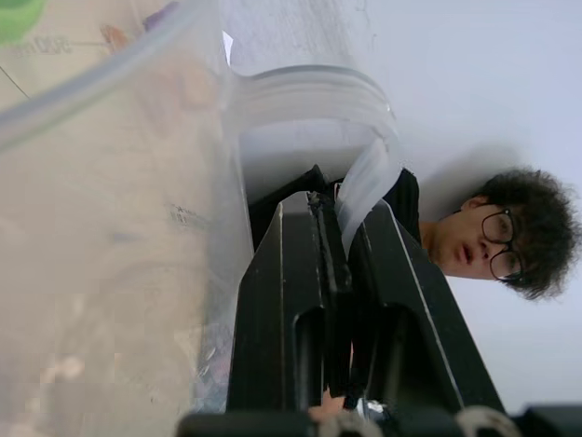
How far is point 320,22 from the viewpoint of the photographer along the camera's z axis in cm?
71.1

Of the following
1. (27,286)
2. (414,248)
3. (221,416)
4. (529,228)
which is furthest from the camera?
(529,228)

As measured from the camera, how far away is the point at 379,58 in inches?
29.37

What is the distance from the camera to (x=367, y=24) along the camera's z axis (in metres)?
0.710

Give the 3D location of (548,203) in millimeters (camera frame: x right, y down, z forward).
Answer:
(517, -30, 721)

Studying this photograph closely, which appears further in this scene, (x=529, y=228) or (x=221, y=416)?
(x=529, y=228)

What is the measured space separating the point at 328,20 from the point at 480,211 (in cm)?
50.3

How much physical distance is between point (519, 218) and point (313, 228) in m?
0.810

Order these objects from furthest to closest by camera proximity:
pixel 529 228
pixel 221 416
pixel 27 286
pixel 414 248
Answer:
pixel 529 228, pixel 27 286, pixel 414 248, pixel 221 416

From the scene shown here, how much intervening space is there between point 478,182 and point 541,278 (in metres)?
0.280

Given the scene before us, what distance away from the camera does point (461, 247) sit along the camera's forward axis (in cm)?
78.0

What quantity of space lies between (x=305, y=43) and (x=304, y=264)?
0.762 meters

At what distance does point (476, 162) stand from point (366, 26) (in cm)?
42.5

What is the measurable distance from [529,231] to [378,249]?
0.812 m

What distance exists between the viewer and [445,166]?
0.886 m

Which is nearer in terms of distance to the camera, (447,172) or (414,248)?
(414,248)

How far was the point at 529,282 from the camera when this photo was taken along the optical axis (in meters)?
0.740

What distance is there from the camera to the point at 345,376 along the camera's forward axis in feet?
0.215

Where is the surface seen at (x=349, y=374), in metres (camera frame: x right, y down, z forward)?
(0.011, 0.028, 0.066)

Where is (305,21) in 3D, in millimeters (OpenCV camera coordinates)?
(29, -386, 709)

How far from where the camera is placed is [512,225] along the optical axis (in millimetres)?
735

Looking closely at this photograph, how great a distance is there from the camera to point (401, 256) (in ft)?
0.208

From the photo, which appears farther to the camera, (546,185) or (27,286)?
(546,185)
